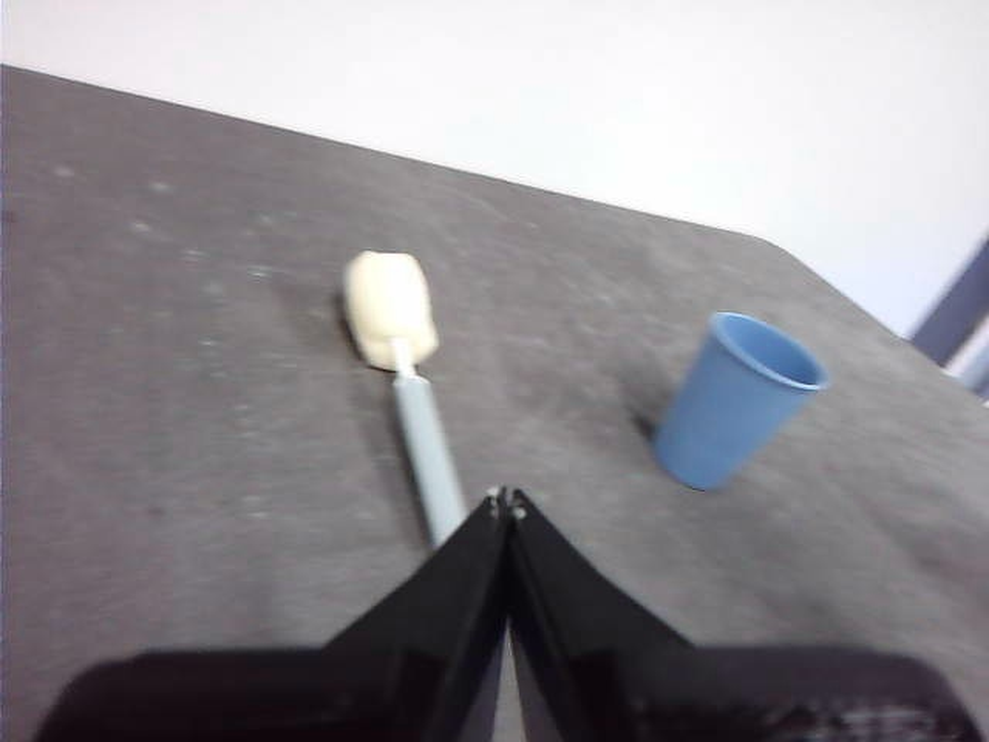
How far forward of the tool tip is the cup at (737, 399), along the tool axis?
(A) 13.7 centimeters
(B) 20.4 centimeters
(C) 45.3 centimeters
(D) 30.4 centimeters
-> D
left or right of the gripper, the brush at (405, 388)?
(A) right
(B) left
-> B
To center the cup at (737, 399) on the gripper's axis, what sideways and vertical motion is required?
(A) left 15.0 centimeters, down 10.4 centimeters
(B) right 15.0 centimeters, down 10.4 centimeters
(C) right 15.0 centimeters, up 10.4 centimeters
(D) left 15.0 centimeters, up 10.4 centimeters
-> B
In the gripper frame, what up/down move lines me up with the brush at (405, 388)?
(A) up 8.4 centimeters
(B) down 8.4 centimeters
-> B
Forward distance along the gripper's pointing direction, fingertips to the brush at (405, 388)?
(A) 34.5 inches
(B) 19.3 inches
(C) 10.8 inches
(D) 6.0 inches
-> C
